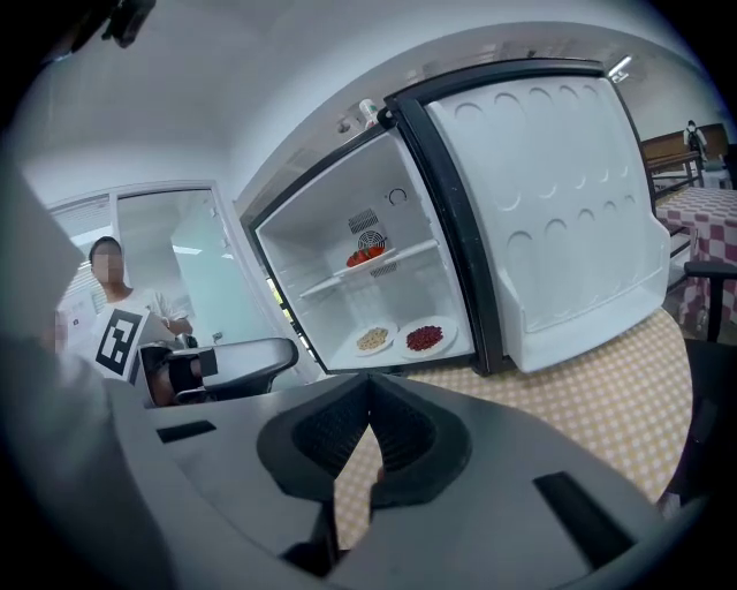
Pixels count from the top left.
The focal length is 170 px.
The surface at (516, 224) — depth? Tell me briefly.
17 centimeters, roughly.
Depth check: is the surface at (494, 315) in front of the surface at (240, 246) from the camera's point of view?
yes
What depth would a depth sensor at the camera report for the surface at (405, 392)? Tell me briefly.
About 8 centimeters.
